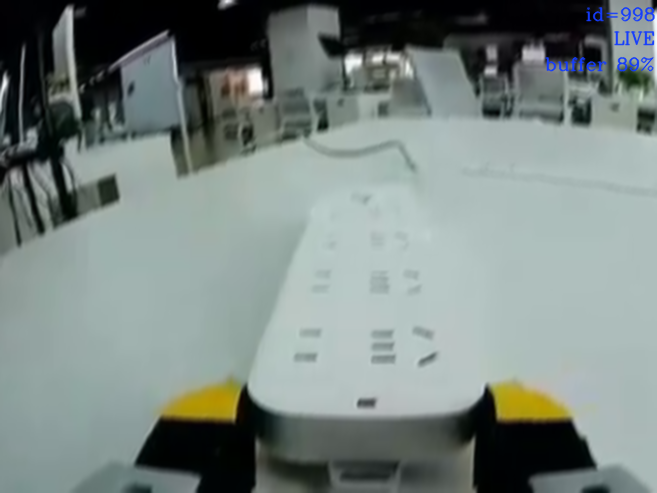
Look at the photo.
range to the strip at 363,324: 4.8 in
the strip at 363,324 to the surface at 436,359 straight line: 1.1 in
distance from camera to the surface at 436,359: 4.1 in
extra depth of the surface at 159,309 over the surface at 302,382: 5.1 in
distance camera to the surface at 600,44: 149.3 in
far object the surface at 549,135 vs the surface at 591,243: the surface at 549,135
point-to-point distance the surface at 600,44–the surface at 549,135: 219.8 in
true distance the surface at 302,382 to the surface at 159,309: 6.6 in
